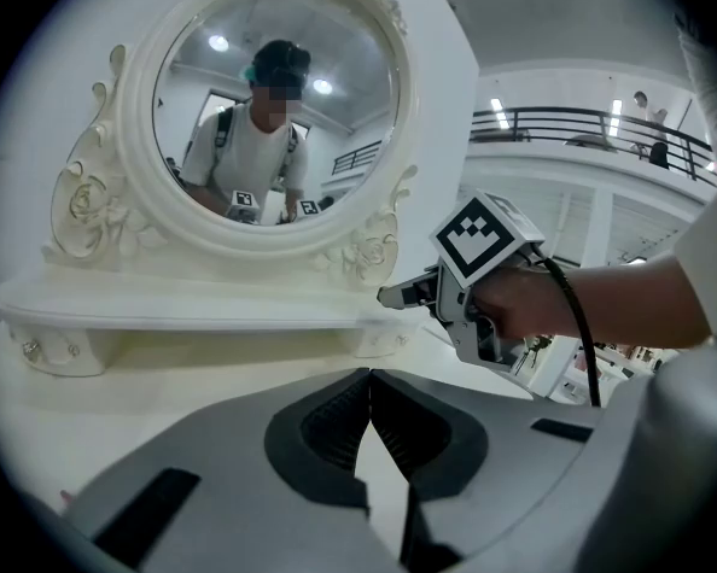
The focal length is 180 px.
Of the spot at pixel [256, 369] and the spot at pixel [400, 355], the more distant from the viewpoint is the spot at pixel [400, 355].
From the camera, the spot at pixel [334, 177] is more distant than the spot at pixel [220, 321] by 145 mm.
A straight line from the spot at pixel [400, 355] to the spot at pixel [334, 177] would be 389 mm long.
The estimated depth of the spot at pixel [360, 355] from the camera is 330 mm.
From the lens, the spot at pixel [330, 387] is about 83 mm away.
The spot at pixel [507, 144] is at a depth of 1555 mm.
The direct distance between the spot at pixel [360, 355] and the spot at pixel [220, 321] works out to 237 mm.
